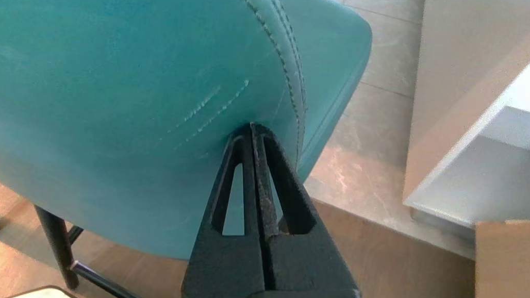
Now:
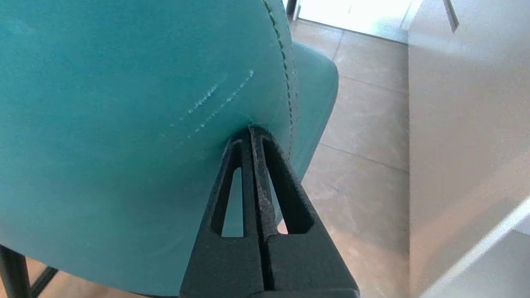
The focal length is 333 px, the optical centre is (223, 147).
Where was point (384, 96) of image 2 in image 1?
[398, 26]
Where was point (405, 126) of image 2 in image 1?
[416, 55]
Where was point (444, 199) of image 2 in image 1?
[439, 112]
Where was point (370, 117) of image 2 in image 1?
[382, 48]
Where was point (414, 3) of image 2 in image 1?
out of view
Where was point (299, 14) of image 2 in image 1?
out of view
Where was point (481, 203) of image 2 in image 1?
[468, 107]
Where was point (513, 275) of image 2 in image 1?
[497, 179]
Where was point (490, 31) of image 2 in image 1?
out of view
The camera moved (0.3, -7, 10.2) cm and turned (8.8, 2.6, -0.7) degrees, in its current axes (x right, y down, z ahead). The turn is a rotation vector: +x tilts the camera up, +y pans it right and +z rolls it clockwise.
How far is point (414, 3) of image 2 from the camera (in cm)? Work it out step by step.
In image 1: out of view, so can't triangulate
Depth by eye ≈ 175.1 cm
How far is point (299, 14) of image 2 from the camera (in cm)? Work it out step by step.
In image 1: out of view, so can't triangulate
Depth by eye ≈ 204.4 cm
